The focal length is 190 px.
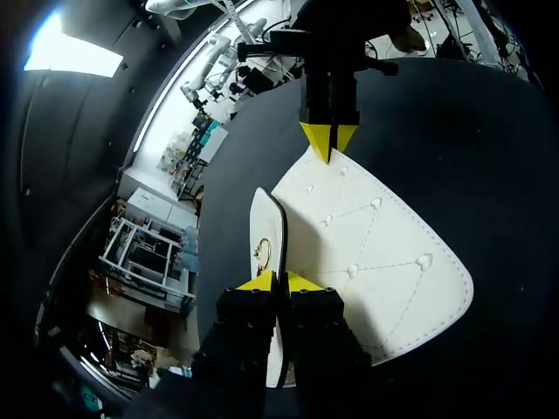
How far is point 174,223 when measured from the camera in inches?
157.59

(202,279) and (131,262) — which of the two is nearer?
(202,279)

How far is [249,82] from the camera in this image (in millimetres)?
3664

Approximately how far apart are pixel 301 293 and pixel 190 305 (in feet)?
11.866

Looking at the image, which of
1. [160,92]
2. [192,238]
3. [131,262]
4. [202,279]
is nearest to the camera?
[202,279]

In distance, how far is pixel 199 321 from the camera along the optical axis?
0.368m

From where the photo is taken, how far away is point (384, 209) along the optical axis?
100 mm

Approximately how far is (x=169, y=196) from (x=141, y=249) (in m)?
2.019

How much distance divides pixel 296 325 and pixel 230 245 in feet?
1.143

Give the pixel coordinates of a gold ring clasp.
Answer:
(263, 253)

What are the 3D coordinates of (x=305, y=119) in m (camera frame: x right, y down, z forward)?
(0.023, -0.078, 0.148)

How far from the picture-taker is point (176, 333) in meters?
2.744

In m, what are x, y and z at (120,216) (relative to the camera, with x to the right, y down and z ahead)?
(-4.047, 0.207, 3.444)

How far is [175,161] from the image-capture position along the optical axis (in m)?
4.841

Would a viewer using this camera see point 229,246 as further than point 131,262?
No

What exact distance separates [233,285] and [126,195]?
19.624 ft

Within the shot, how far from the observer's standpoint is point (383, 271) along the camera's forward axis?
3.33 inches

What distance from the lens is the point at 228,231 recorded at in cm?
43.4
